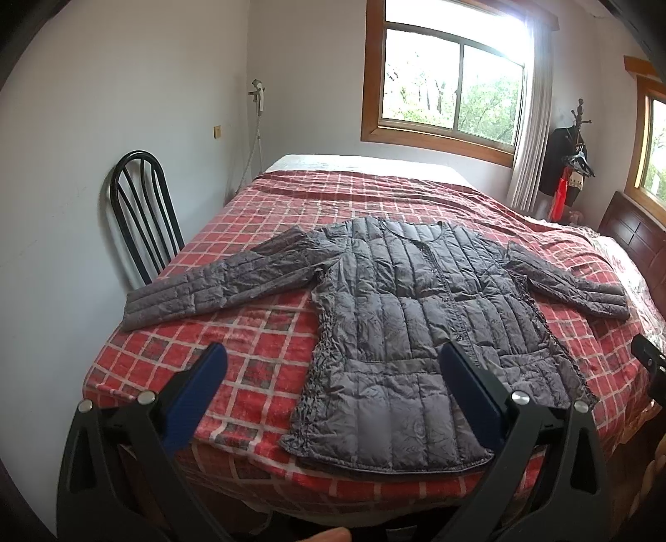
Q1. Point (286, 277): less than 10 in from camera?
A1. No.

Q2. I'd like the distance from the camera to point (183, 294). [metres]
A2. 0.417 m.

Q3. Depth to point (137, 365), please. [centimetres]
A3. 29.3 cm.

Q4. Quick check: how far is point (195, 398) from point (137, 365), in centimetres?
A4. 34.7 cm.

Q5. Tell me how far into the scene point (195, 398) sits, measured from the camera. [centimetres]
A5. 7.6 cm.

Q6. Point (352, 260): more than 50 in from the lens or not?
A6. No.

